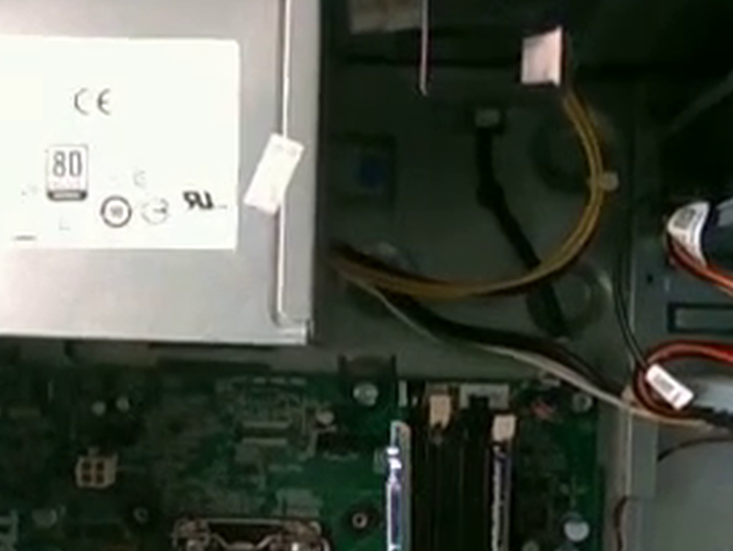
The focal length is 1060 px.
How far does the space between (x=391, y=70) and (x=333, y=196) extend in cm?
4.8

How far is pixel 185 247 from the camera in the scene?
0.723ft

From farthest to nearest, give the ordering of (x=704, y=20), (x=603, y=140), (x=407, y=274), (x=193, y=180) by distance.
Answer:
(x=603, y=140) > (x=407, y=274) > (x=704, y=20) > (x=193, y=180)

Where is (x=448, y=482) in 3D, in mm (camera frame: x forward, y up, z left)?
(348, -69, -27)

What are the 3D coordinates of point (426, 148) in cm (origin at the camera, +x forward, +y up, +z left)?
(37.6, 4.3, -2.1)

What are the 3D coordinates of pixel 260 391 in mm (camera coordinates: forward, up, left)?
(359, -40, 36)

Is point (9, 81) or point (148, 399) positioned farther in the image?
point (148, 399)

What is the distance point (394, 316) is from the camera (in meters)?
0.369

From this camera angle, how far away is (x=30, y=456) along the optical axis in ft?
1.168

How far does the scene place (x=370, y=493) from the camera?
0.357 metres

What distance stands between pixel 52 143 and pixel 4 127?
0.035ft

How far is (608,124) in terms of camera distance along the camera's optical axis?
37.3cm

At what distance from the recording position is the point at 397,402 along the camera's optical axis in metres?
0.358

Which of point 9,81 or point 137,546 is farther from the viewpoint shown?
point 137,546

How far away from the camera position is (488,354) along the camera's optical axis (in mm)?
365

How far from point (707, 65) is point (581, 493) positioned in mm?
144

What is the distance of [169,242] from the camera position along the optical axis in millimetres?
220

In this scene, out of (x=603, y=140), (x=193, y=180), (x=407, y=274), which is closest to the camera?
(x=193, y=180)

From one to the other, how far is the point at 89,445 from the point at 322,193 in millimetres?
171

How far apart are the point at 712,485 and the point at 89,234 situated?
0.249 metres

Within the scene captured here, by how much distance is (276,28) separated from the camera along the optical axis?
0.735 feet

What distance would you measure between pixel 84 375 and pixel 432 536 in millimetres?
130
